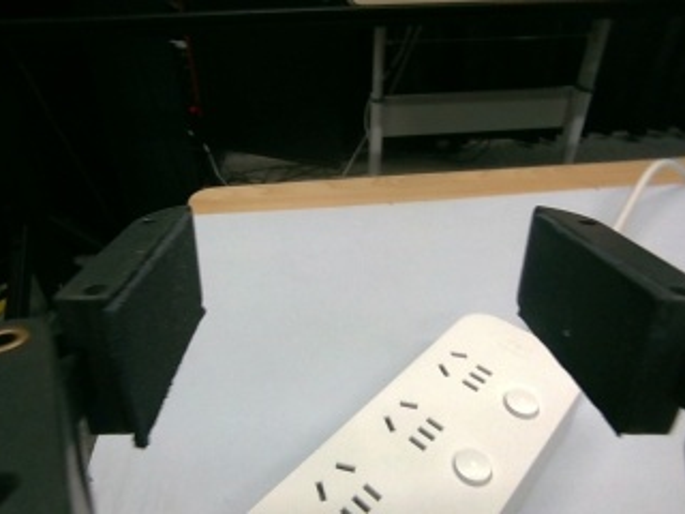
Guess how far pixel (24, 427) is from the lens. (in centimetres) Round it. 5
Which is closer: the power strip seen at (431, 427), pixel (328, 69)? power strip seen at (431, 427)
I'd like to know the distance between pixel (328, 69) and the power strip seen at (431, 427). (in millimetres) 1844
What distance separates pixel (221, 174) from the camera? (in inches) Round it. 81
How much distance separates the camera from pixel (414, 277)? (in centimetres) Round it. 35
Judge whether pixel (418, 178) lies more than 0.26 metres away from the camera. yes
